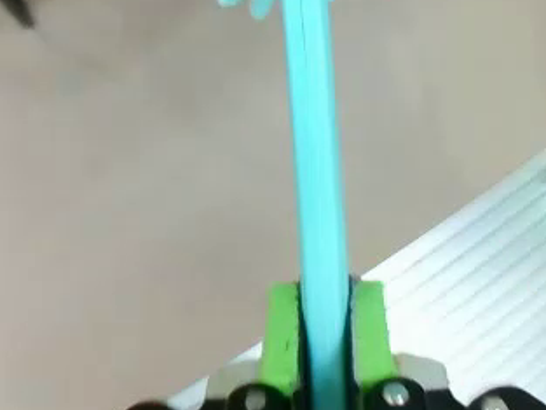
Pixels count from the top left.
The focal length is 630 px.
Query: What's the distance from my viewpoint to point 313,330?
Result: Around 13.5 centimeters.
Query: Tell me how far into the scene point 449,142 sits, measured from the camera.
Result: Roughly 68.1 centimeters.
Query: i need the depth for point 248,194
Result: 64.3 centimeters from the camera.
Query: I want to know how far point 54,91 is from the camera.
Result: Depth: 60.1 centimeters.
